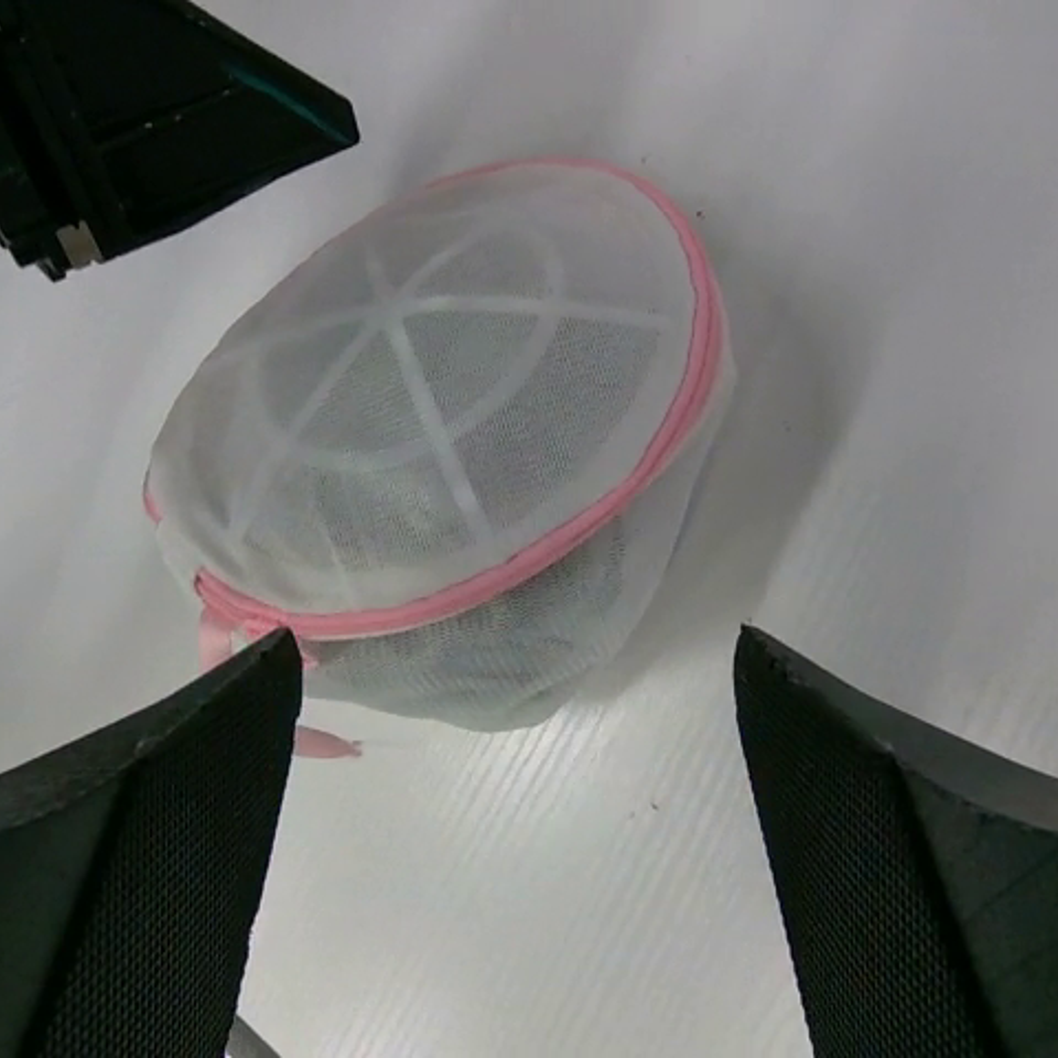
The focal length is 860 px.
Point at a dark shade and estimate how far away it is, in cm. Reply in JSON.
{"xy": [486, 607], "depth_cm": 20.8}
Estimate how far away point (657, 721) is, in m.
0.28
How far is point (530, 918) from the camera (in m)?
0.29
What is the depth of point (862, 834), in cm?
9.4
